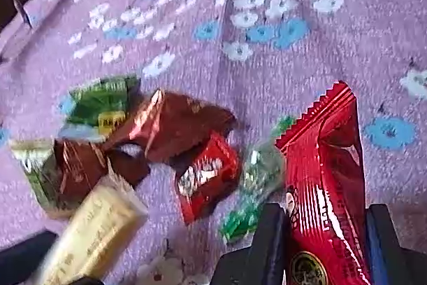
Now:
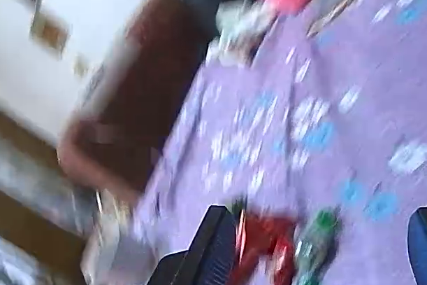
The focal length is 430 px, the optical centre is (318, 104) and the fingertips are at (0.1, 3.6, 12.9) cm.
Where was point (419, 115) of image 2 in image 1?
out of view
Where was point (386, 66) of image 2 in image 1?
out of view
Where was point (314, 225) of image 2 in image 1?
[269, 134]
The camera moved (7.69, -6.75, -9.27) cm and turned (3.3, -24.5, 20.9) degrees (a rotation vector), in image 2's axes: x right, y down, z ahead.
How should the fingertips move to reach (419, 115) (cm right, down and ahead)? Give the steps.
Match in image 1: out of view, so can't triangulate
Estimated depth ≈ 28.2 cm
Right of the camera = (x - centre x) × depth / focal length = (419 - 318) × 28.2 / 430 = 6.6 cm
Down from the camera = (y - centre y) × depth / focal length = (115 - 104) × 28.2 / 430 = 0.7 cm
Offset = (right, down, depth) - fingertips = (6.6, 0.7, 28.2) - (0.1, 3.6, 12.9) = (6.5, -2.9, 15.3) cm
Would the fingertips close on that exact spot? no
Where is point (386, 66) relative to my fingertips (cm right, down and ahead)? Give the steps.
Match in image 1: out of view, so can't triangulate
Estimated depth ≈ 34.7 cm
Right of the camera = (x - centre x) × depth / focal length = (386 - 318) × 34.7 / 430 = 5.5 cm
Down from the camera = (y - centre y) × depth / focal length = (66 - 104) × 34.7 / 430 = -3.1 cm
Offset = (right, down, depth) - fingertips = (5.5, -3.1, 34.7) - (0.1, 3.6, 12.9) = (5.4, -6.7, 21.8) cm
Would the fingertips close on that exact spot? no
